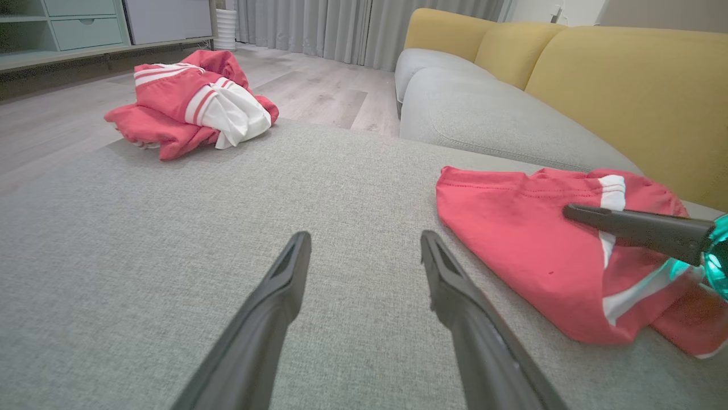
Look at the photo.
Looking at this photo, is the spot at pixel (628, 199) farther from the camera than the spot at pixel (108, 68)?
no
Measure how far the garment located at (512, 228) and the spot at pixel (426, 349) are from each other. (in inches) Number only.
4.7
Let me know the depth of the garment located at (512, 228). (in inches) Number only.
8.5
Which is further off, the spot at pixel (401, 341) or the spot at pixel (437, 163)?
spot at pixel (437, 163)
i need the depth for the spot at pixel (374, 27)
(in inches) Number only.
123.3
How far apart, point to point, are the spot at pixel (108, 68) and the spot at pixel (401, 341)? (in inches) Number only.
99.3
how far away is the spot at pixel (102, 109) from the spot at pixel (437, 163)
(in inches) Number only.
64.1
